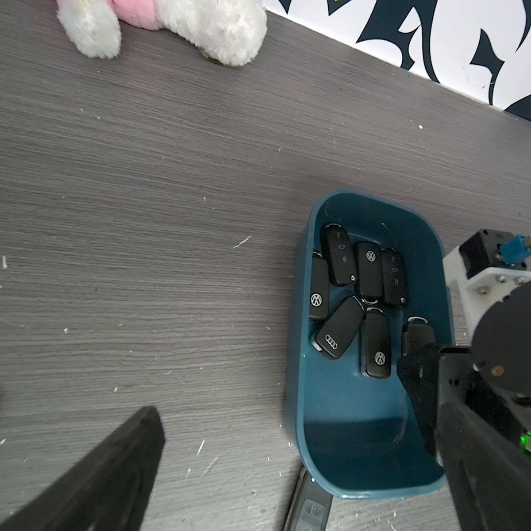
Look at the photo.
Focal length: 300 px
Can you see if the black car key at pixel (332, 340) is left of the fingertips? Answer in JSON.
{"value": false}
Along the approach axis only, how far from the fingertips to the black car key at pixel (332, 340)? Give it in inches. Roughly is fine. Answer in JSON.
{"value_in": 6}
